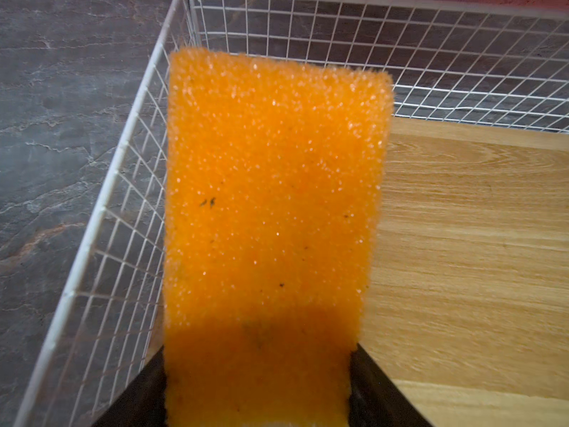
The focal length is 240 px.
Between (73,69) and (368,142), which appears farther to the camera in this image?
(73,69)

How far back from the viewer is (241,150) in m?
0.069

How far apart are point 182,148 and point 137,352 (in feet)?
0.407

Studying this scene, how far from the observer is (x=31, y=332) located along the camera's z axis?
12.5 centimetres

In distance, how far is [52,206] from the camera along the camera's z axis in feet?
0.508

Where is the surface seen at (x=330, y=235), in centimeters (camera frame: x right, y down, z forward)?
(1.4, 0.6, 7.7)

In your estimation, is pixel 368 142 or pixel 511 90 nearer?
pixel 368 142

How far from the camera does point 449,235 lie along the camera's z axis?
16.6 centimetres

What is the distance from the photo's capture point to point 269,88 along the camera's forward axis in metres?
0.070

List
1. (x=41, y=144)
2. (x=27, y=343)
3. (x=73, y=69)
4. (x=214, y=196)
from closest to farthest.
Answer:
(x=214, y=196)
(x=27, y=343)
(x=41, y=144)
(x=73, y=69)

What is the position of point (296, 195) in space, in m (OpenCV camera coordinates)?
(0.003, -0.005, 0.074)

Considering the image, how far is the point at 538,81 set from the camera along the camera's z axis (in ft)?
0.575

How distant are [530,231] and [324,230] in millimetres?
175

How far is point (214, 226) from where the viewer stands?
0.070m

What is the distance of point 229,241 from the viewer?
7.1 centimetres

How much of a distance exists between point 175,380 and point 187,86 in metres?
0.081

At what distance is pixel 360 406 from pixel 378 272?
0.270 feet

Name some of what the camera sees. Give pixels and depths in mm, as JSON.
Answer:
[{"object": "held orange sponge", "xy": [272, 206], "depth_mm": 73}, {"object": "bottom board", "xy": [475, 259], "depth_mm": 162}]
